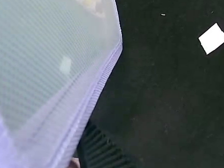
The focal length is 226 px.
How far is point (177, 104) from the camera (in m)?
0.257
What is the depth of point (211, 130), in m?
0.265
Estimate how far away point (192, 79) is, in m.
0.248
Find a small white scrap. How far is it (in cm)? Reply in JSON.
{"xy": [212, 39], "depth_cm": 23.7}
